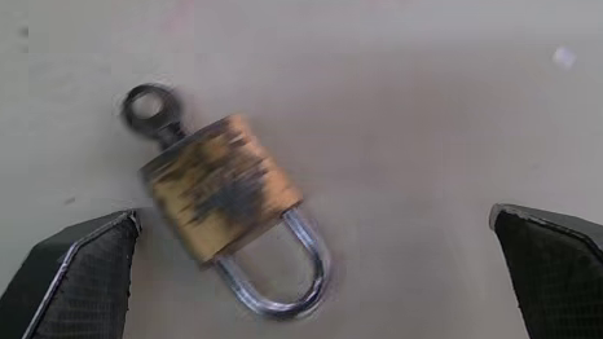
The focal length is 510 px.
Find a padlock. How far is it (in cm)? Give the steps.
Location: (215, 184)
Endpoints: (141, 86), (311, 310)
Size in pixels = √((311 - 141)² + (310 - 86)²) = 281 px
True size ≈ 6.1 cm
Depth = focal length × true size / size in pixels = 510 × 6.1 / 281 = 11.1 cm
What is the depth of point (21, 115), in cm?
11.2
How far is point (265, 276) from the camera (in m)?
0.108
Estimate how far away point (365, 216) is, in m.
0.114
